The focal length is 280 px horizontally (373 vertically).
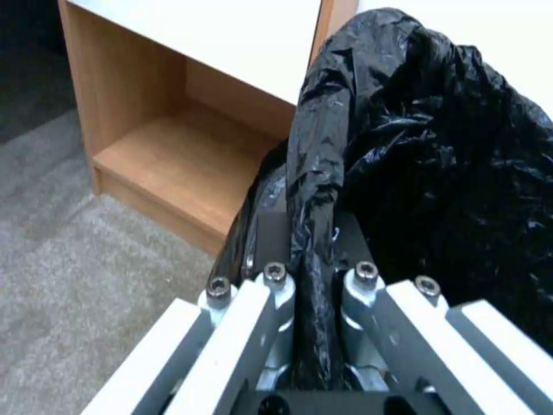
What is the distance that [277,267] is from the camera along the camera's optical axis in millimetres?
93

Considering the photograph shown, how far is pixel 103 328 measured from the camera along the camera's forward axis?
1.352 feet

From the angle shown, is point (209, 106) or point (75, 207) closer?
point (75, 207)

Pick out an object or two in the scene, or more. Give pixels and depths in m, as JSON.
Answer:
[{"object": "black bag", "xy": [438, 151], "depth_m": 0.181}]

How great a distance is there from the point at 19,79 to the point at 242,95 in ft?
1.984

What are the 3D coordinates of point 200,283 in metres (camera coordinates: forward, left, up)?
(0.490, 0.130, -0.100)

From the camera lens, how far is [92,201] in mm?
554

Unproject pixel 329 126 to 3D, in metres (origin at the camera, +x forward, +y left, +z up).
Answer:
(0.113, -0.022, 0.024)

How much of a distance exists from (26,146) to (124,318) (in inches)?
16.62

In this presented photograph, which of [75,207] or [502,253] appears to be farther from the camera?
[75,207]

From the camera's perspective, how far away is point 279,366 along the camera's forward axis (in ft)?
0.315

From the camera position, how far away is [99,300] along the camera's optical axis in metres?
0.437

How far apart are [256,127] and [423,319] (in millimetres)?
674

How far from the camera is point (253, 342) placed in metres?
0.074

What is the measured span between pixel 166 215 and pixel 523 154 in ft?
1.680

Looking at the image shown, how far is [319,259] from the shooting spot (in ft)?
0.313

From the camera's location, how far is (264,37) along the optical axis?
31.3cm

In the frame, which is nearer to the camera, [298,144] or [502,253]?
[298,144]
